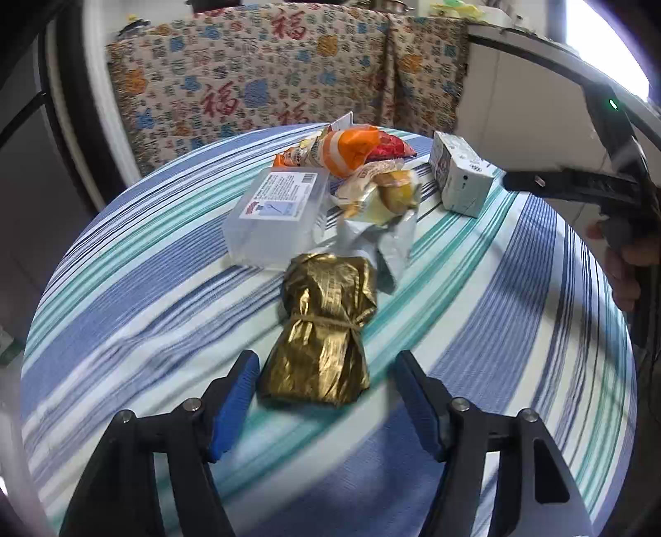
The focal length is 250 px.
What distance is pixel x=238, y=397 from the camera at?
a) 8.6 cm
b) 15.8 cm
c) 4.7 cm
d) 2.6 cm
a
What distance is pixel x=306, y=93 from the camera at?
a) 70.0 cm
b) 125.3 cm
a
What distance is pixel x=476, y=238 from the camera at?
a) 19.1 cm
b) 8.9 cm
a
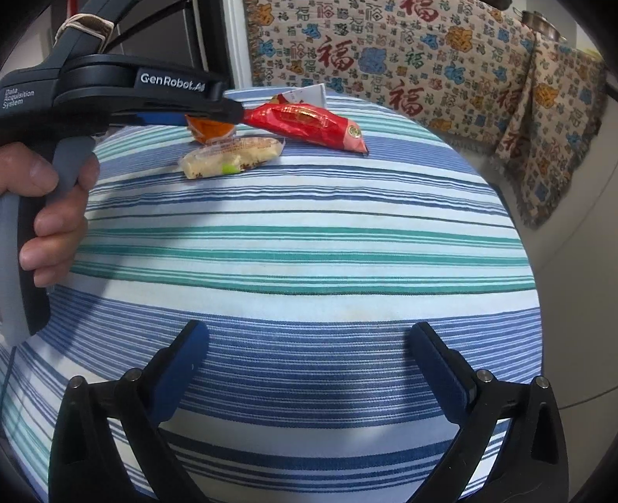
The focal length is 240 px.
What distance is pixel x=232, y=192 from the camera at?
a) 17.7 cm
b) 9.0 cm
a
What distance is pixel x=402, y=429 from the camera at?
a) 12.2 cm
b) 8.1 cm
b
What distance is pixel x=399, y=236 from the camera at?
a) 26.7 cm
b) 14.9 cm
b
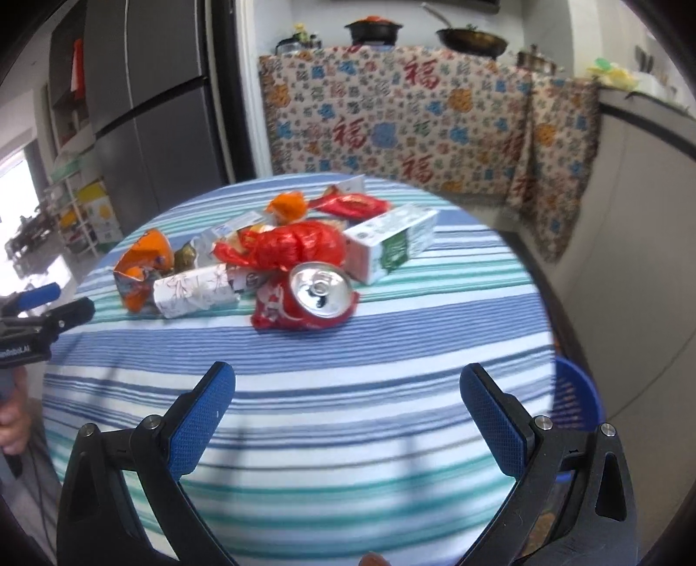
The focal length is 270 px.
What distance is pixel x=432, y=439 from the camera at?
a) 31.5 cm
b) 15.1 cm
b
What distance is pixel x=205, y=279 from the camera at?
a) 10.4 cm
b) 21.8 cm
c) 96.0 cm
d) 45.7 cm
b
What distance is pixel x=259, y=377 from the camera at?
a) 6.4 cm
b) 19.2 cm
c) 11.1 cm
b
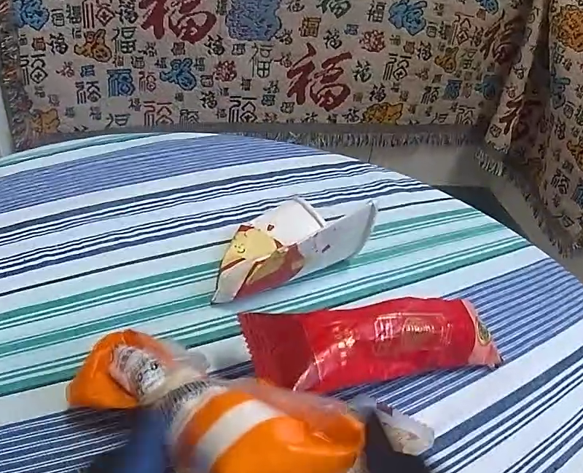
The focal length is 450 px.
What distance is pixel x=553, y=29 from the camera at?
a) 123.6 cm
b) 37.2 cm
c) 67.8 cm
c
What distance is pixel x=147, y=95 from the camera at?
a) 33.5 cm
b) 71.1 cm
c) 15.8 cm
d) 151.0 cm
b
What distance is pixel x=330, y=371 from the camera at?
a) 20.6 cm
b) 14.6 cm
b
